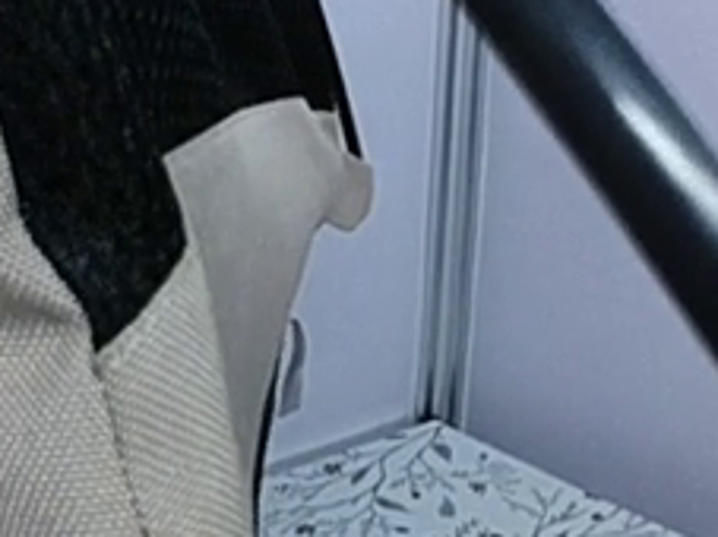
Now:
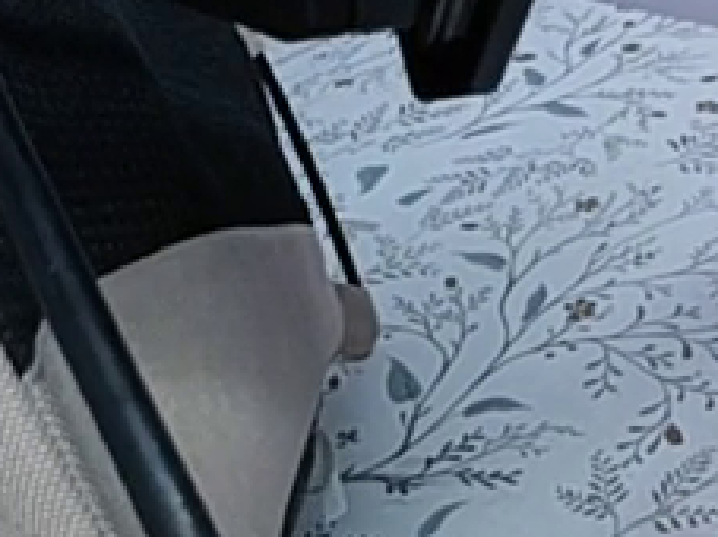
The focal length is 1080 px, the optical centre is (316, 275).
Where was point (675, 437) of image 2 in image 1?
out of view
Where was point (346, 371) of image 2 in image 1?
out of view
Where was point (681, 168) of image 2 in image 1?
out of view
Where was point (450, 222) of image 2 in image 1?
out of view
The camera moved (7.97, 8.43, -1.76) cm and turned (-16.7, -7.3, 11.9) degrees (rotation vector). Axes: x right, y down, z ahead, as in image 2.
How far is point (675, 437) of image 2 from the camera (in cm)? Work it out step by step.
Same point in image 1: out of view, so can't triangulate
Depth by eye ≈ 40.6 cm
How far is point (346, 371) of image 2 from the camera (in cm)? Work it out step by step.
Same point in image 1: out of view, so can't triangulate
Depth by eye ≈ 48.3 cm
